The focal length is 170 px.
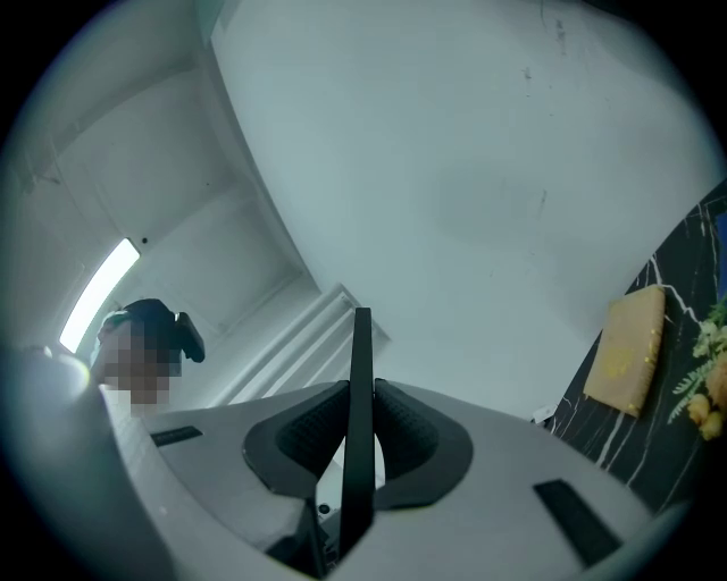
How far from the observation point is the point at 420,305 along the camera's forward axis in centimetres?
86.8

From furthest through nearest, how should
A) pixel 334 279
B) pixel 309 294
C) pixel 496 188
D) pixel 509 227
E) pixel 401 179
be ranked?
1. pixel 309 294
2. pixel 334 279
3. pixel 401 179
4. pixel 509 227
5. pixel 496 188

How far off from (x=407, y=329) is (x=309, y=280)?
1.442 metres

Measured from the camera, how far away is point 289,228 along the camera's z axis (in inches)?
51.57

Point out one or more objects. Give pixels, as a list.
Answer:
- yellow block (627,353)

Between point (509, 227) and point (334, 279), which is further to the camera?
point (334, 279)

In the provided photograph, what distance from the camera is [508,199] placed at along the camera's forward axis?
318 millimetres

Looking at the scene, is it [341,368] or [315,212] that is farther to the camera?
[341,368]

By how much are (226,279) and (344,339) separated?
157.5 centimetres

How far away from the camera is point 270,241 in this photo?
200.1 cm

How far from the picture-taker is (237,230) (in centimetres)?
166.8

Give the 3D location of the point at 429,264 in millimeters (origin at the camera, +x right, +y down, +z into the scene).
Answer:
(265, -110, 647)

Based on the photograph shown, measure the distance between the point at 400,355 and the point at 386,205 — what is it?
1.178 m

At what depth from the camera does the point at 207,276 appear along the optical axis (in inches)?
60.89

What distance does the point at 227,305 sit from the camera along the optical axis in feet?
5.915

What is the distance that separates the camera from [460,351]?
0.878 m

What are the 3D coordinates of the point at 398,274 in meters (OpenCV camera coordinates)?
(0.170, -0.091, 0.817)

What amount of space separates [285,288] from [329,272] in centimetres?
107.1
